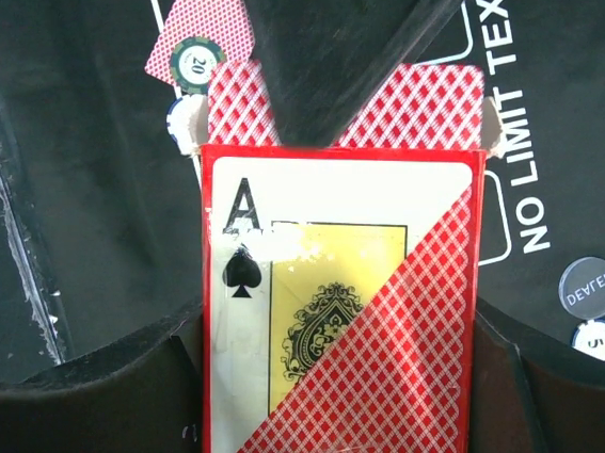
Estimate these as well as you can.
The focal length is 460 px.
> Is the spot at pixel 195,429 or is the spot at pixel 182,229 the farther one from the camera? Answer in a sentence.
Of the spot at pixel 195,429 and the spot at pixel 182,229, the one with the larger depth is the spot at pixel 182,229.
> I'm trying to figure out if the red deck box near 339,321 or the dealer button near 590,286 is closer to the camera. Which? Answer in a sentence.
Depth-wise, of the red deck box near 339,321 and the dealer button near 590,286, the nearer is the red deck box.
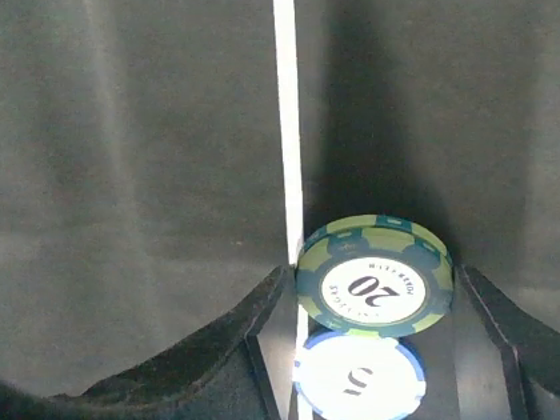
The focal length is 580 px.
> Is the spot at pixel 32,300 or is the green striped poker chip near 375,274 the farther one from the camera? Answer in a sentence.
Of the spot at pixel 32,300 and the green striped poker chip near 375,274, the one with the larger depth is the spot at pixel 32,300.
